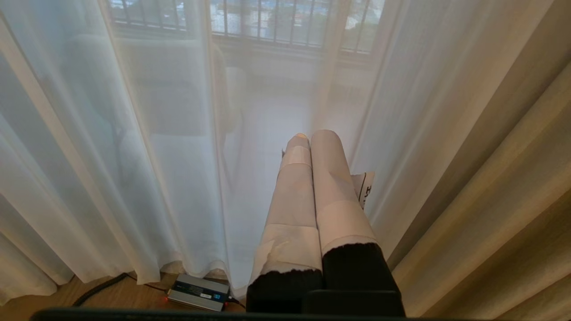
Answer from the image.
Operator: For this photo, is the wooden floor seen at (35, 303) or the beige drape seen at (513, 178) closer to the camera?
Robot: The beige drape.
